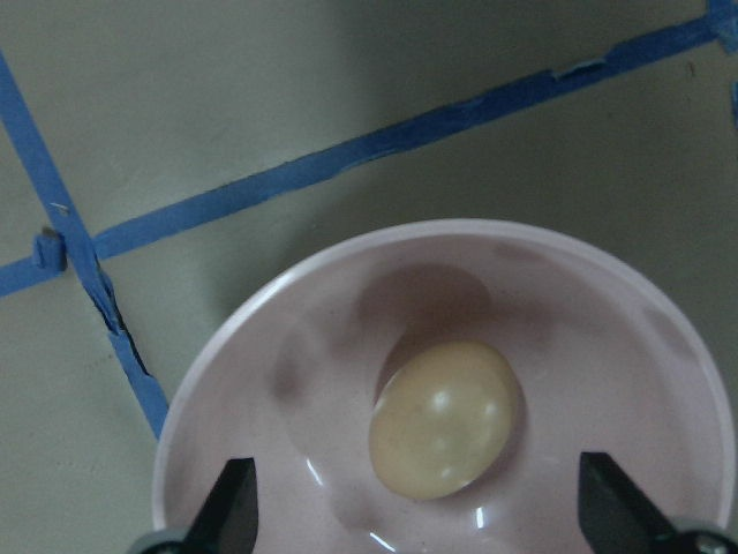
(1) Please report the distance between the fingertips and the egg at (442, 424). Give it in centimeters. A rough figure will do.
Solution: 2 cm
